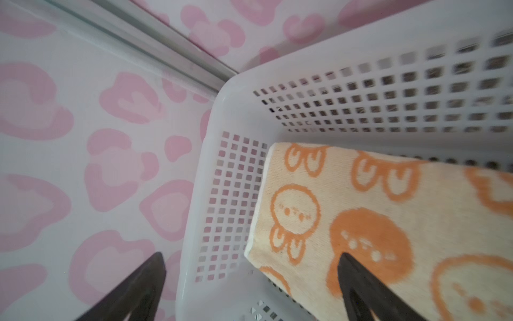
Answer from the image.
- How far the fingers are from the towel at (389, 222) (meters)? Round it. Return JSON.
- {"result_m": 0.10}
